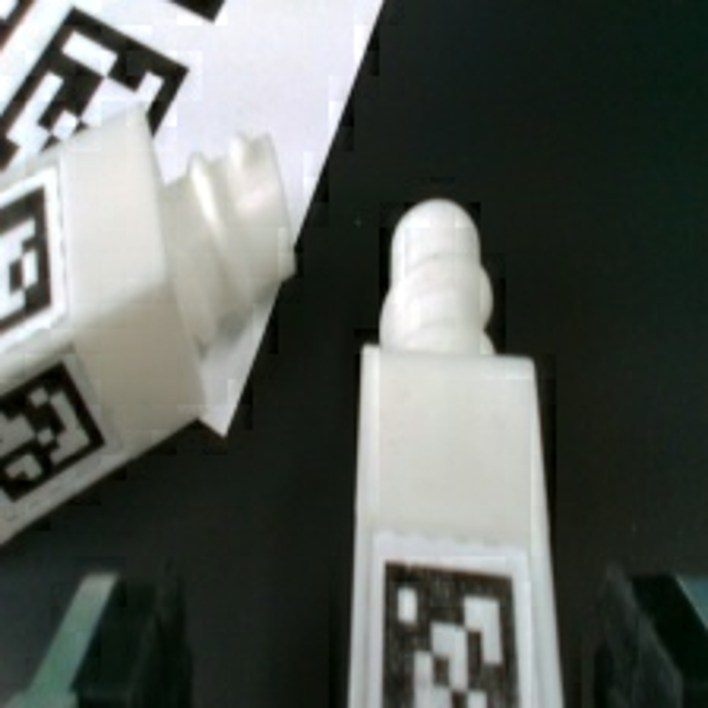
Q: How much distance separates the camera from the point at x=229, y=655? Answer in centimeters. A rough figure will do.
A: 10 cm
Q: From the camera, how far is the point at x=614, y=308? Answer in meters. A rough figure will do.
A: 0.13 m
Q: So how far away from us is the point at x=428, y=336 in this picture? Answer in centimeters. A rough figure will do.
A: 10 cm
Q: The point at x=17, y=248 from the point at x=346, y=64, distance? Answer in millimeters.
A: 97 mm
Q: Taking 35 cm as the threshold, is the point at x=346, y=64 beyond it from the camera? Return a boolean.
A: false
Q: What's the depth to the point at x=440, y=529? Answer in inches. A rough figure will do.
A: 3 in
